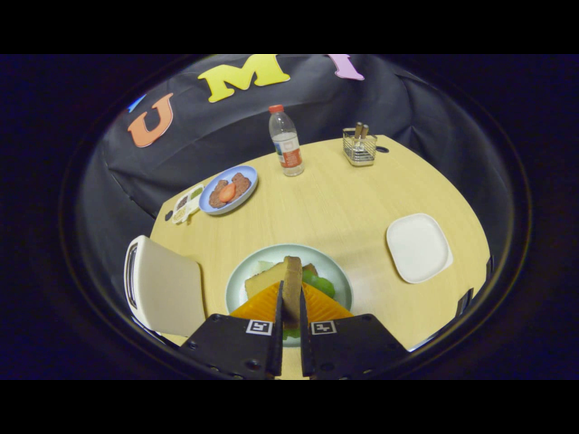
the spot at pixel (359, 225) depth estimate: 26.5 cm.
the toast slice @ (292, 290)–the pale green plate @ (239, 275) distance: 15.5 cm.
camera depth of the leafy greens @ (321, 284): 17.7 cm.
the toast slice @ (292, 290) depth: 11.3 cm.
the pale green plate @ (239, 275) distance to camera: 22.8 cm.
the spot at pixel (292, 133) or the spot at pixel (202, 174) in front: The spot at pixel (292, 133).
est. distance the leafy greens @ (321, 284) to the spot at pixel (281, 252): 9.8 cm.
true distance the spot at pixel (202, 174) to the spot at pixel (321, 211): 64.7 cm.
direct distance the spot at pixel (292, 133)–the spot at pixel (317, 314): 37.3 cm.
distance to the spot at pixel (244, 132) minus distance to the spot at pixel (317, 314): 42.5 cm.
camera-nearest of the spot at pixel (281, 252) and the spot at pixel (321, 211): The spot at pixel (281, 252).
